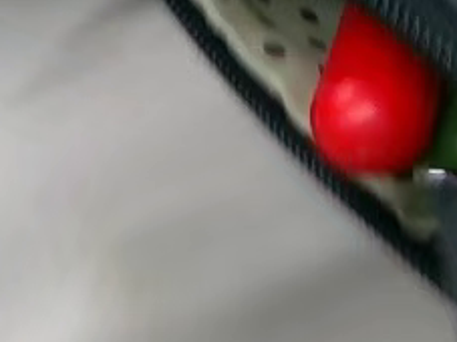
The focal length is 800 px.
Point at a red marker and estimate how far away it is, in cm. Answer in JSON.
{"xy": [375, 101], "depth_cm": 10.9}
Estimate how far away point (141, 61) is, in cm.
18.9
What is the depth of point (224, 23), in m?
0.127
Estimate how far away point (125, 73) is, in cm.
18.9
